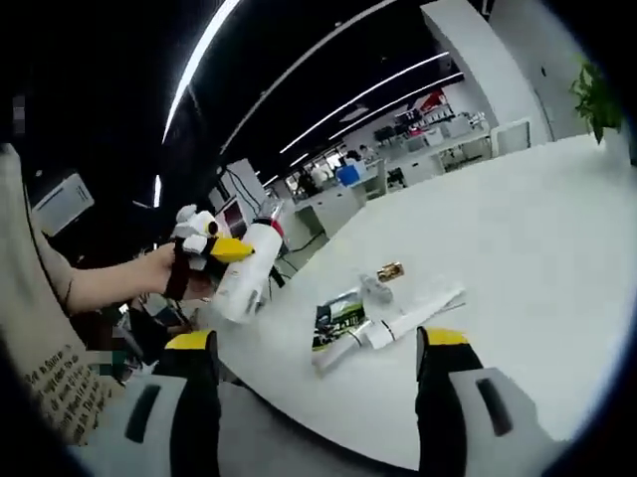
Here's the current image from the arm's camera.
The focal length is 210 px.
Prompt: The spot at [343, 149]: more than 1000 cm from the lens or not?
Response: No

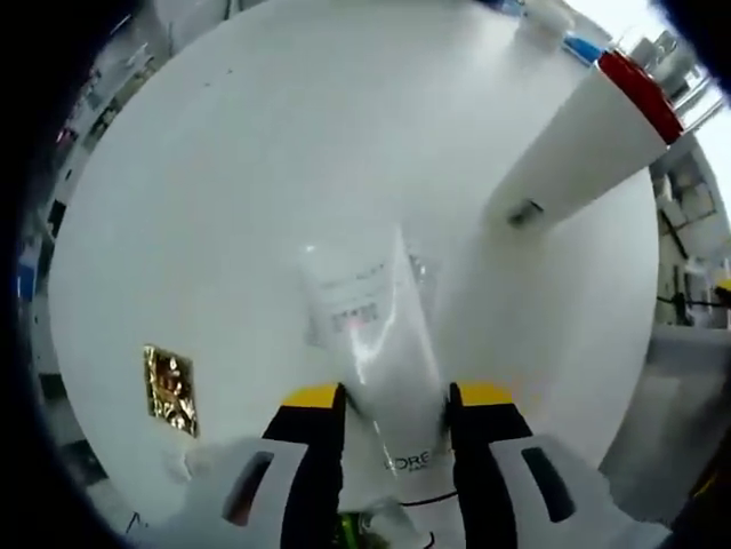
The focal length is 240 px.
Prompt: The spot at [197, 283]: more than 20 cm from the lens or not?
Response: No

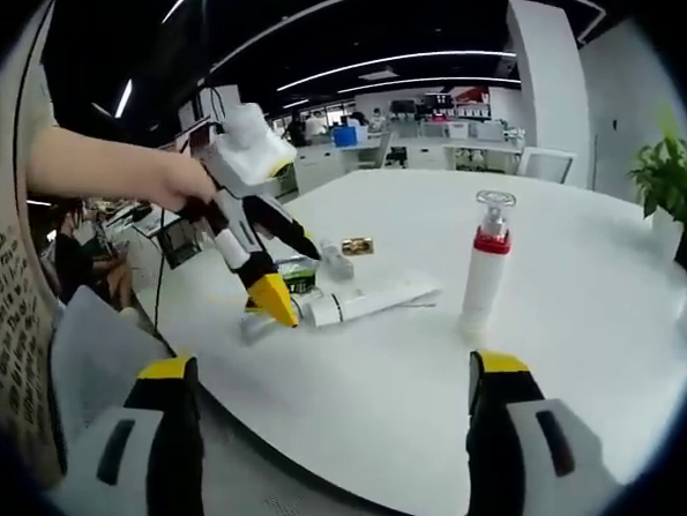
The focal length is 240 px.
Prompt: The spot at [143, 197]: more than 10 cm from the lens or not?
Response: Yes

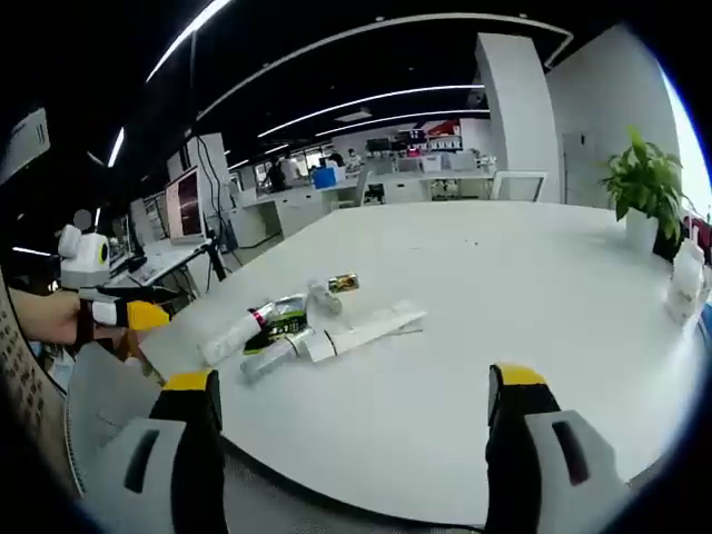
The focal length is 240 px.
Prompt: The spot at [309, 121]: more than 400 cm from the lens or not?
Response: Yes

